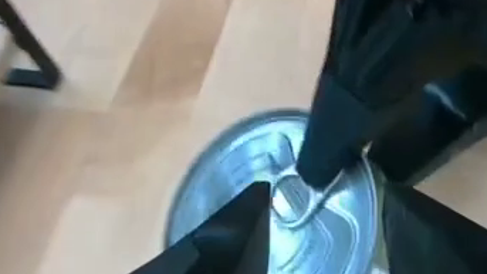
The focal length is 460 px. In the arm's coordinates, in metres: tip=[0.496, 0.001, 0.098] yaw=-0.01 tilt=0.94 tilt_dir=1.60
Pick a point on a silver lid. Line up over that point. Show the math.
Silver lid: pixel (323, 251)
Spot straight below the gripper: (321, 269)
Offset right in the picture ≈ 0.001 m
Offset up in the picture ≈ 0.006 m
Picture right, in the arm's axes = (cos(yaw), sin(yaw)) = (cos(-0.01), sin(-0.01)) = (1.000, -0.010)
Picture up, in the arm's axes = (-sin(yaw), cos(yaw)) = (0.010, 1.000)
Move = offset right · picture right + offset up · picture up = 0.001 · (1.000, -0.010) + 0.006 · (0.010, 1.000) = (0.001, 0.006) m
New position = tip + move = (0.496, 0.001) + (0.001, 0.006) = (0.497, 0.007) m
Distance to move = √(0.001² + 0.006²) = 0.006 m
Lined up to begin with (within 0.02 m)? 0.006 < 0.02, so yes
